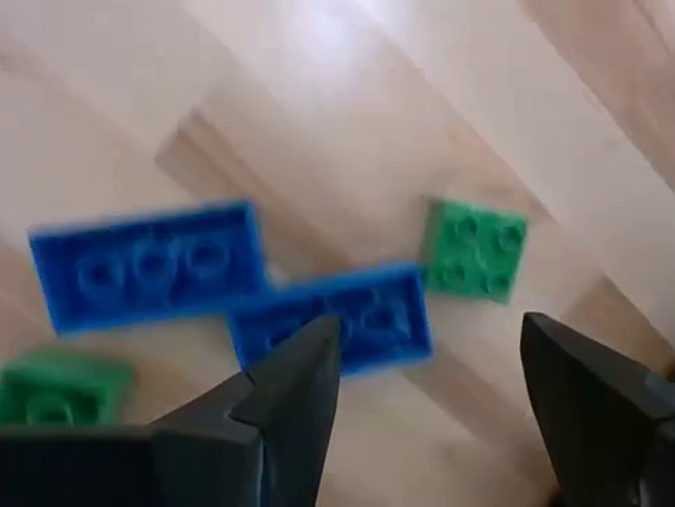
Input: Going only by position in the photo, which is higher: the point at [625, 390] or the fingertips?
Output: the fingertips
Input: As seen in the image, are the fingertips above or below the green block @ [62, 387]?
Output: above
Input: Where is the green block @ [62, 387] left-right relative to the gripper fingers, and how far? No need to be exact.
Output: 12 centimetres to the left
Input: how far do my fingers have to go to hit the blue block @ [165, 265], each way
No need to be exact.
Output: 8 centimetres to the left; 0 centimetres up; 4 centimetres forward
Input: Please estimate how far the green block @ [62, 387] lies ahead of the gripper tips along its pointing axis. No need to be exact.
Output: 3 centimetres
